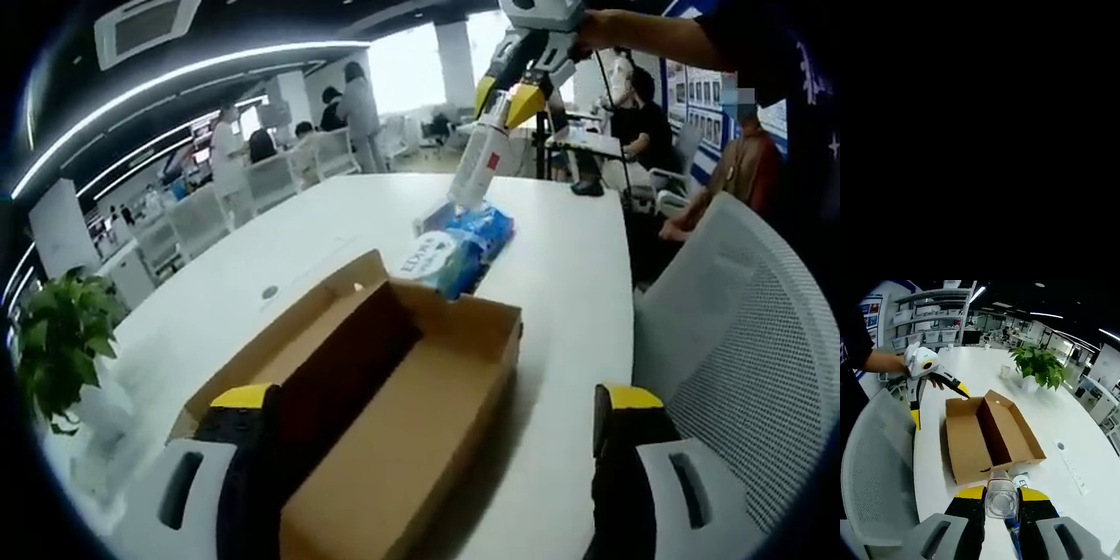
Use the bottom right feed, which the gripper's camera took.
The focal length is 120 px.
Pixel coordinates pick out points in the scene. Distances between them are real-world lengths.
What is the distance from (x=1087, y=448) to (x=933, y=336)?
2.689 metres

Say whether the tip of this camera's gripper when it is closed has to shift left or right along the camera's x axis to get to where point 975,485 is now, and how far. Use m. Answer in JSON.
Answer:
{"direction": "left", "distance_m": 0.054}

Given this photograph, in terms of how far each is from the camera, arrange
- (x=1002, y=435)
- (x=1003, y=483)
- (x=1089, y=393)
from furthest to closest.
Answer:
(x=1089, y=393) → (x=1002, y=435) → (x=1003, y=483)

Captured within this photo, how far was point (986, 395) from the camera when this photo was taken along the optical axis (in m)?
0.489

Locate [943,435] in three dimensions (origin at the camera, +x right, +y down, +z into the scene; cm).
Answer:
(-13.7, 5.5, 44.4)

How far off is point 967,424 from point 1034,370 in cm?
46.9

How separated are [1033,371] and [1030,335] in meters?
6.238

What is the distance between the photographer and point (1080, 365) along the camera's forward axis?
12.814 ft

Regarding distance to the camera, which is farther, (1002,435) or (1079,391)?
(1079,391)

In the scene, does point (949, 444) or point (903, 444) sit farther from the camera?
point (903, 444)

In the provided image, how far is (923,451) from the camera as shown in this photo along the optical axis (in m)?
0.386

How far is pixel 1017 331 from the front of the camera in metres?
4.946

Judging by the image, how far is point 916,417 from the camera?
0.855 ft

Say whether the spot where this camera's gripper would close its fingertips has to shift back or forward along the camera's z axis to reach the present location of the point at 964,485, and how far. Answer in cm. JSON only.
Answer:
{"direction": "forward", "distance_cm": 20.5}

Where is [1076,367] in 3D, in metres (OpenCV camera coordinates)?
(4.198, -2.561, 3.917)

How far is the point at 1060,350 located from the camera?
4.431 m

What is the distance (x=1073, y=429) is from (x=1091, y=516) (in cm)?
49.6

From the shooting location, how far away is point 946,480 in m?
0.328

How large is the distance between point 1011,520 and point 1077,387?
4461 mm

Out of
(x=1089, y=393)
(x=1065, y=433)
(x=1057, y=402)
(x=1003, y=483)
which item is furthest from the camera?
(x=1089, y=393)

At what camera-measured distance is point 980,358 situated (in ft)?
3.662

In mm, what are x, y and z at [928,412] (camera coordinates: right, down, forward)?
(-232, -35, 519)

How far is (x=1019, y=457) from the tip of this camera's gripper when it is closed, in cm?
24.3

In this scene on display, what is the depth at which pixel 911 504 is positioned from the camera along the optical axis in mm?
260

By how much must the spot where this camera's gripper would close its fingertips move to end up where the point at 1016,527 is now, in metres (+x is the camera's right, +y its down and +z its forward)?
(0.047, 0.215, 0.099)

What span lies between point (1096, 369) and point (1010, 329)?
4.475m

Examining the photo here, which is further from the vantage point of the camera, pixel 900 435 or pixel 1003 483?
pixel 900 435
